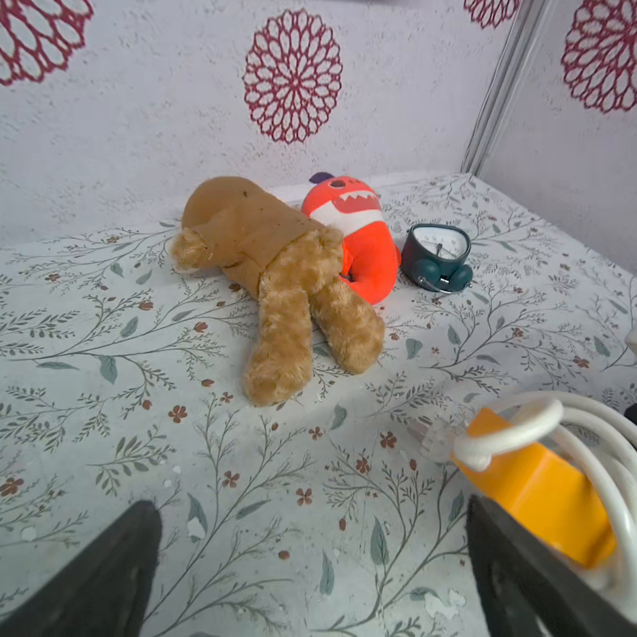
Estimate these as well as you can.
<question>Determine how far the end effector tips are from the strip @ (539,491).</question>
<answer>Around 4.4 inches</answer>
